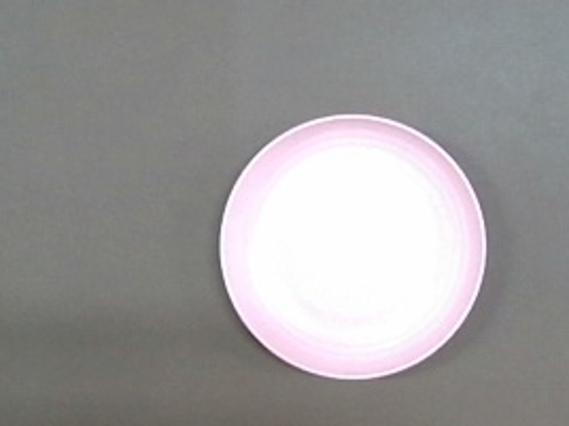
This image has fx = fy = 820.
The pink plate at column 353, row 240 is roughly 8in across.
